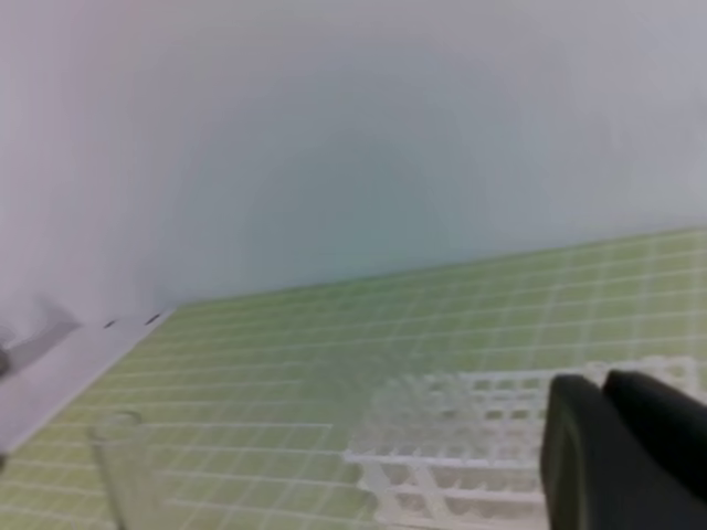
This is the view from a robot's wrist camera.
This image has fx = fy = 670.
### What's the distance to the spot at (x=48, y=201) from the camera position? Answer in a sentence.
The range from the camera to the spot at (x=48, y=201) is 51.3 inches.

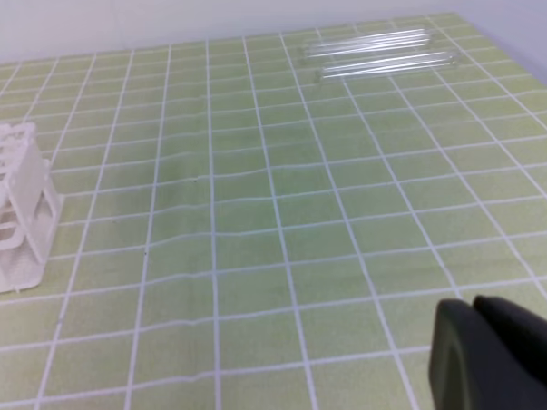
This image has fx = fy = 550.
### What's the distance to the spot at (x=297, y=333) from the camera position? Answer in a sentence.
The range from the camera to the spot at (x=297, y=333) is 12.2 inches.

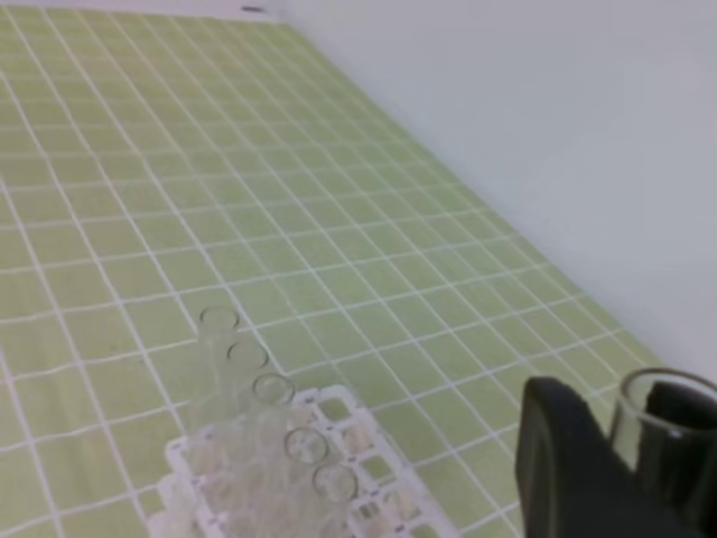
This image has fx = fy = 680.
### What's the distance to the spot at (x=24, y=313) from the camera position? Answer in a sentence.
The range from the camera to the spot at (x=24, y=313) is 17.0 inches.

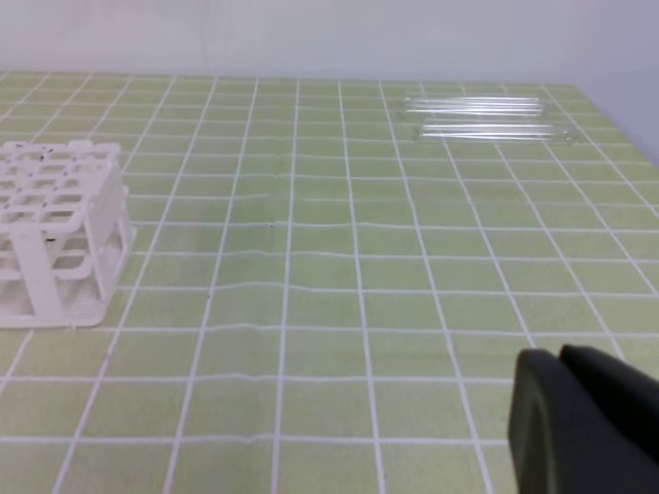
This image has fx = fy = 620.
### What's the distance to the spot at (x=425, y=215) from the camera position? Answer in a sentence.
The range from the camera to the spot at (x=425, y=215) is 19.0 inches.

